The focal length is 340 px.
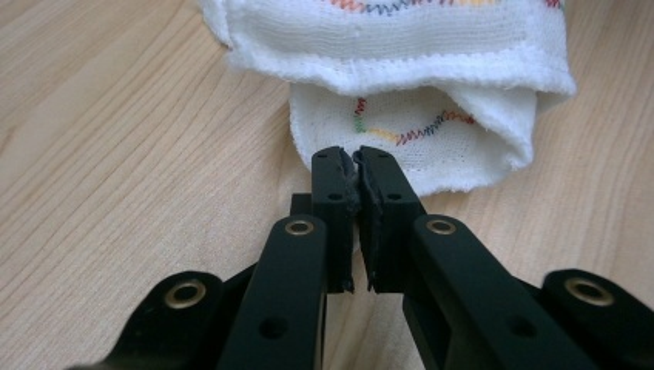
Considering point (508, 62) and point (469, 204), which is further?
point (469, 204)

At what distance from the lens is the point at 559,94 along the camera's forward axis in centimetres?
9.1

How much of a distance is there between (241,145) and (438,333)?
0.10 meters

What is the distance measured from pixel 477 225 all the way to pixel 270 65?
0.09m

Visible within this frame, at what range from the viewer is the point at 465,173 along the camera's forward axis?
11.7 cm

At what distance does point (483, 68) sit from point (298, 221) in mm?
63

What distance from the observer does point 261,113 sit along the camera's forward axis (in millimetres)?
138

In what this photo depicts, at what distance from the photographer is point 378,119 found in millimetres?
107

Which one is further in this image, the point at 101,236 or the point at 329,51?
the point at 101,236

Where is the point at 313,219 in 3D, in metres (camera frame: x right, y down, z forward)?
(-0.003, 0.008, 0.077)

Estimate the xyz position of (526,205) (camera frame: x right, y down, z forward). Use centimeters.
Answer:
(7.2, 0.7, 12.0)

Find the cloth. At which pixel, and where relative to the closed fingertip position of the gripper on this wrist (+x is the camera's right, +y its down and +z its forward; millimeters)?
(401, 62), offset (10, -35, -22)

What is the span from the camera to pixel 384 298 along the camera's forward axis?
106mm

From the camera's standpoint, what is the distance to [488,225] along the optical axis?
0.12 metres

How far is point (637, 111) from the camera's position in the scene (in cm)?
13.9

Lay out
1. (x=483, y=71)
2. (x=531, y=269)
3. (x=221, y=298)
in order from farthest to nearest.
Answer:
(x=531, y=269) → (x=483, y=71) → (x=221, y=298)

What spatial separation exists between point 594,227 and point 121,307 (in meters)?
0.16

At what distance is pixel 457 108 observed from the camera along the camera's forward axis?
0.339 feet
